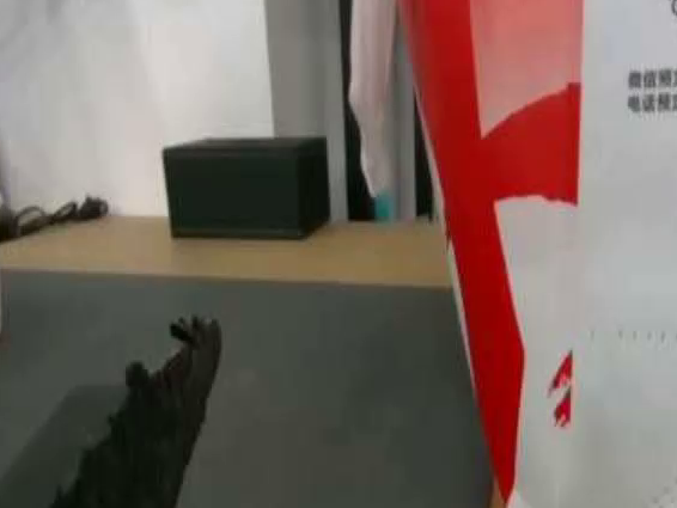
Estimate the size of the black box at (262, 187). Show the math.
True size ≈ 22.4 cm
Endpoints: (166, 187), (328, 187)
Size in pixels = 328 - 166 = 162 px
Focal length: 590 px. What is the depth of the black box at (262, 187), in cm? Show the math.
Distance from the camera = focal length · true size / size in pixels = 590 · 22.4 / 162 = 81.6 cm
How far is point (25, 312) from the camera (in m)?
0.61
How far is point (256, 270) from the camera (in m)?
0.71
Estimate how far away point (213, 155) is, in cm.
78.6
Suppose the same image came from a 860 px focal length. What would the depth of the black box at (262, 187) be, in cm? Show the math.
Distance from the camera = focal length · true size / size in pixels = 860 · 22.4 / 162 = 118.9 cm
